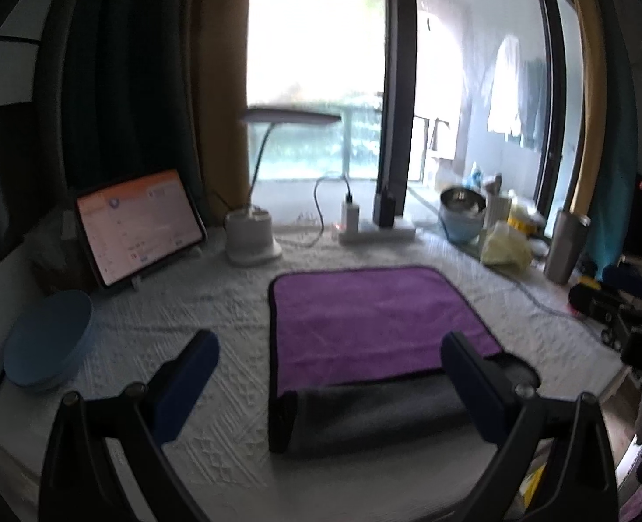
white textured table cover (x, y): 176,326
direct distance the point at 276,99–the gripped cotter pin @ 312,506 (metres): Gripped cotter pin not found.
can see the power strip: Y.
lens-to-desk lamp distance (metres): 0.499
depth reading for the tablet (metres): 0.401
